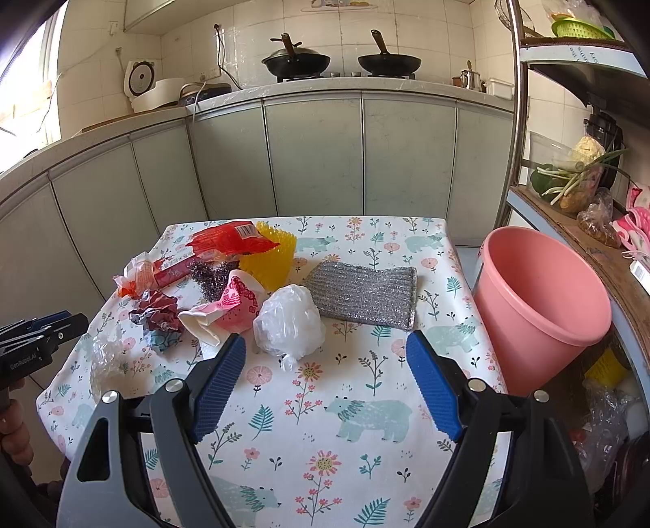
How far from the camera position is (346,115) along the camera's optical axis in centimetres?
84.5

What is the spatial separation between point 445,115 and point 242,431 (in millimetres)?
1113

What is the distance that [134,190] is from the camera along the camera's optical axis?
2.128ft

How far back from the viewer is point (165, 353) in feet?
0.709

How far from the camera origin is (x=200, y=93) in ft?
2.721

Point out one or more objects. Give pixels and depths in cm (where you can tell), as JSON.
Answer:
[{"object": "yellow basket", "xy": [270, 254]}, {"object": "white plastic bag ball", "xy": [291, 323], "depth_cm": 19.2}, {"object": "pink bucket", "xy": [540, 301]}, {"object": "shelf rack", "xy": [569, 211]}, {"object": "silver scrub cloth", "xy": [366, 293], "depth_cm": 27.0}, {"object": "red net bag", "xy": [232, 242]}]

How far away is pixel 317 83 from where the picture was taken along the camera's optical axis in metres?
0.761

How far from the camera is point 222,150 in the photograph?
956mm

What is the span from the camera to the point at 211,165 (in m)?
1.002

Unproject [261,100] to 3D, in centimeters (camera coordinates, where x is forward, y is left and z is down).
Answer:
(82.0, 26.1, -67.8)

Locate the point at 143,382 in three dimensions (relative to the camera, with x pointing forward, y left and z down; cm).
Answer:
(18.4, 18.5, 11.6)

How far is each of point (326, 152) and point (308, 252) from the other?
74.9 cm

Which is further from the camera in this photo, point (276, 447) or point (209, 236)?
point (209, 236)

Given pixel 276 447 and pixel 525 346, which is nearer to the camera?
pixel 276 447

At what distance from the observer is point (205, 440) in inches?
5.79

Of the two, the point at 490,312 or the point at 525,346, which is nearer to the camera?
the point at 525,346

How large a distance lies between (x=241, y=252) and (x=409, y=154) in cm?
92.4

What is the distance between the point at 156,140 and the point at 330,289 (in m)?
0.943
